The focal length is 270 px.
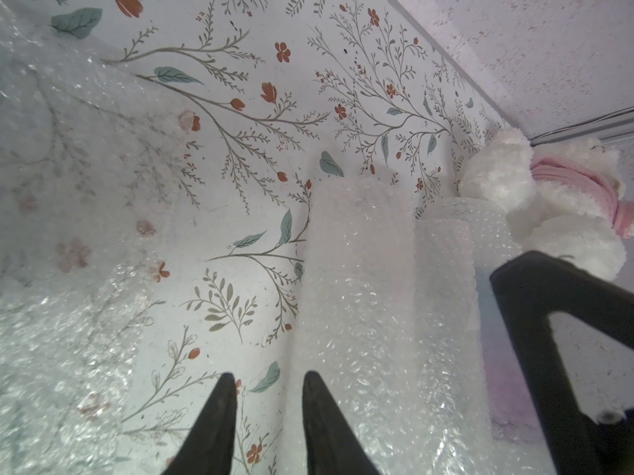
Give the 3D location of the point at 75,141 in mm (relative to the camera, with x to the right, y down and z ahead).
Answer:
(-134, -50, 127)

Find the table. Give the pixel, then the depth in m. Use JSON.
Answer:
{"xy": [241, 123], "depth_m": 0.193}

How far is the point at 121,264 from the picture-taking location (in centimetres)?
13.8

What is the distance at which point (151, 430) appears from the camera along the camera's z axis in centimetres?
14.4

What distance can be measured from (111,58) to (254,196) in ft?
0.386

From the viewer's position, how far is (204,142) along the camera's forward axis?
175 mm

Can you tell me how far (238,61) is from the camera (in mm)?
195

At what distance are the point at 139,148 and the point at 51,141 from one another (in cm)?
4.3

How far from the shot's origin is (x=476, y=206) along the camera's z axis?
12.80 inches

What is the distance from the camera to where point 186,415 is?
15.7 centimetres

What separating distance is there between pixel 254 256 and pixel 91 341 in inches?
4.24

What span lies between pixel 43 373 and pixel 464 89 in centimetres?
53.3

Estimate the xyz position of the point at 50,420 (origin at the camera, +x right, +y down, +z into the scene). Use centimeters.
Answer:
(-13.5, 8.8, 11.5)

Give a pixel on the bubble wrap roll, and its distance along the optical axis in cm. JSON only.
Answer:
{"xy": [356, 288], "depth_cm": 19.0}

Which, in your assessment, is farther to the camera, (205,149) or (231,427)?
(205,149)

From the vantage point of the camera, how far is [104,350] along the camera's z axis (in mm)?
131

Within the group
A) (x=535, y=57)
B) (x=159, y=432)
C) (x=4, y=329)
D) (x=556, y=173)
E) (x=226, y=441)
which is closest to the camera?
(x=226, y=441)

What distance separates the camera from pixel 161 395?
0.487 feet

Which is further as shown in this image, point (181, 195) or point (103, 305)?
point (181, 195)
